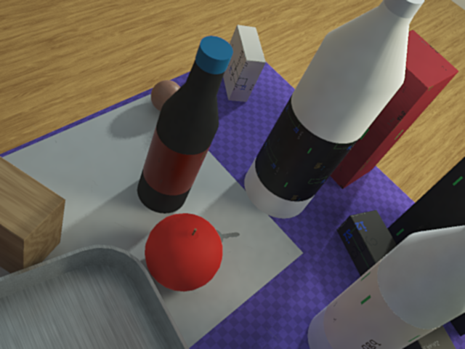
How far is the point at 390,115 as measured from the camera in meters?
0.629

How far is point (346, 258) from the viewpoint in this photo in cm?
66.8

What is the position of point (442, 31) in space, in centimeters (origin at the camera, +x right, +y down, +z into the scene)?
(119.5, -81.1, 301.8)

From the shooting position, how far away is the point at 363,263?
2.129ft

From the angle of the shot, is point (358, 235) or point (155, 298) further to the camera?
point (358, 235)

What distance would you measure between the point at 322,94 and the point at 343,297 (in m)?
0.204

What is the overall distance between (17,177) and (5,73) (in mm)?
1550

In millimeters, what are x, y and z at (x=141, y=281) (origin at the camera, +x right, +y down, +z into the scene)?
(-93, 109, 542)

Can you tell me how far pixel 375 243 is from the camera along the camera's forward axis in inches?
25.44

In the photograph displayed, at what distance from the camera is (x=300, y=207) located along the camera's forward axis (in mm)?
662

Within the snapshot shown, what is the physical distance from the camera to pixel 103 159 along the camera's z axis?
63.9cm

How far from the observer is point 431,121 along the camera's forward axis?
98.30 inches

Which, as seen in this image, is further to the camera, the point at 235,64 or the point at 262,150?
the point at 235,64

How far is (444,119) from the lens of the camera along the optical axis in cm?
253.4

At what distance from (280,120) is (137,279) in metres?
0.230

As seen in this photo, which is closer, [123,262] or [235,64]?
[123,262]

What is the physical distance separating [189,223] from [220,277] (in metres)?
0.094
